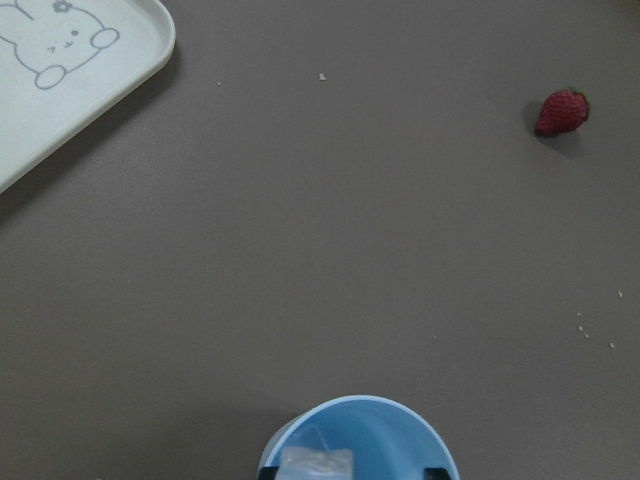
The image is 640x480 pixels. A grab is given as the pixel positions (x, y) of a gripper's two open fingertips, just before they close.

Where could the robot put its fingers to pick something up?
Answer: [[530, 93], [577, 146]]

